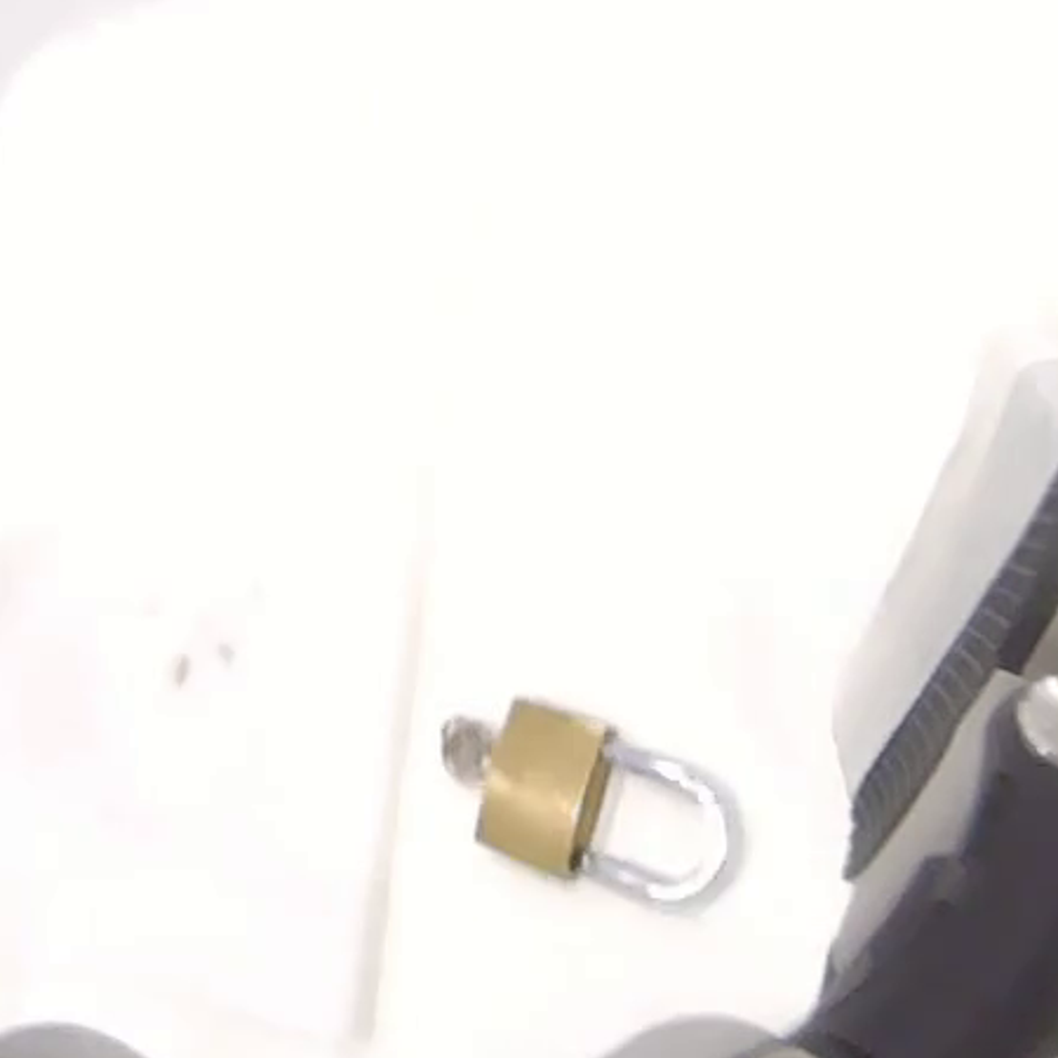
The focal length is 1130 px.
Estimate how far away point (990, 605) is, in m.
0.084
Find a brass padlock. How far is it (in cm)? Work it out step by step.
Position in the image: (544, 767)
Edge pixels: (566, 877), (609, 730)
Span in the image = sqrt((609 - 566)^2 + (877 - 730)^2) = 153 px
Actual span: about 4.3 cm
Depth = focal length * actual span / span in the image = 1130 * 4.3 / 153 = 31.8 cm
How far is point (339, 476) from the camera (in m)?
0.424
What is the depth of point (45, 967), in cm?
42.9
